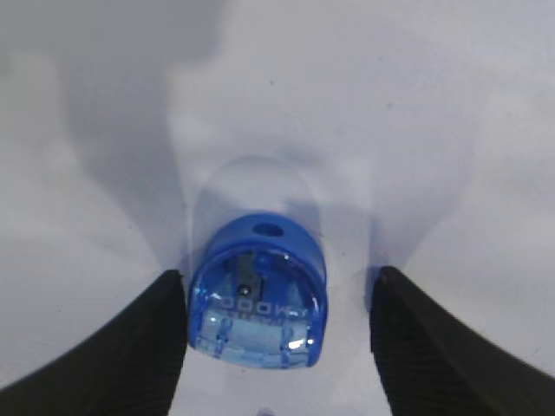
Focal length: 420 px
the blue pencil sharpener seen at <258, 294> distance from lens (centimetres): 10.5
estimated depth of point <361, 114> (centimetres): 10.6
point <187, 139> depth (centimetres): 11.2
